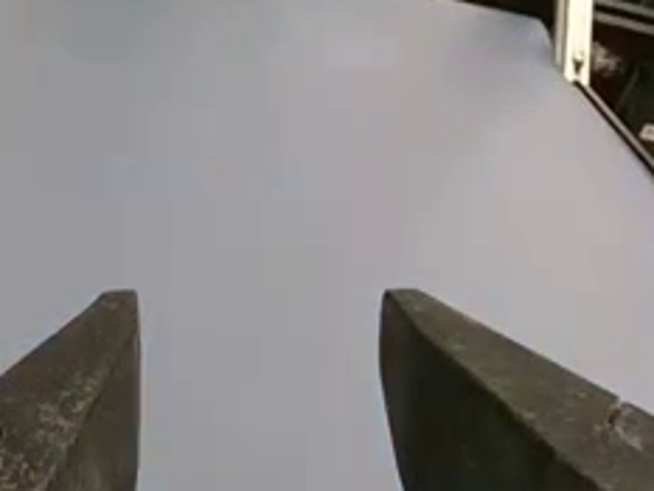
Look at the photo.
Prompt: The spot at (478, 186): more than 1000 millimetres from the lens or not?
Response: No

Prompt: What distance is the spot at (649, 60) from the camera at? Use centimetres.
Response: 79.1 centimetres

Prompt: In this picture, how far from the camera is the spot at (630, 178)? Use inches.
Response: 22.2 inches

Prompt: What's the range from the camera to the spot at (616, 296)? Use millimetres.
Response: 441 millimetres

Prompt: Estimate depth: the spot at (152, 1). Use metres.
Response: 0.553 metres

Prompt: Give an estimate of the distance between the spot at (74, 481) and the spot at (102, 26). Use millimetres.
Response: 471 millimetres

